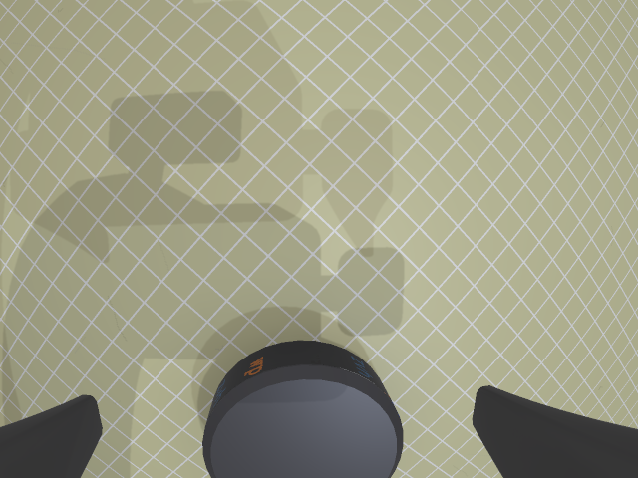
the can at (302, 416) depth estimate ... 0.147m
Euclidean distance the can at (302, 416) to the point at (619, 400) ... 0.222m
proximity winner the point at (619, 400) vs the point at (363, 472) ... The point at (363, 472)
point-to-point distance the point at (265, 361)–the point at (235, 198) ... 0.069m
